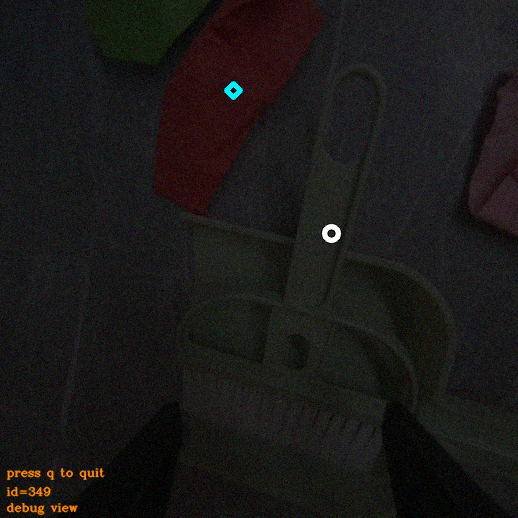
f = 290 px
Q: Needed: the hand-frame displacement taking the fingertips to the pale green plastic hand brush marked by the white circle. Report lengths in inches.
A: 1 inch to the right, 2 inches up, 1 inch forward
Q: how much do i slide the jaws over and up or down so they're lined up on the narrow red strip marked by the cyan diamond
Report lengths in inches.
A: 1 inch to the left, 4 inches up
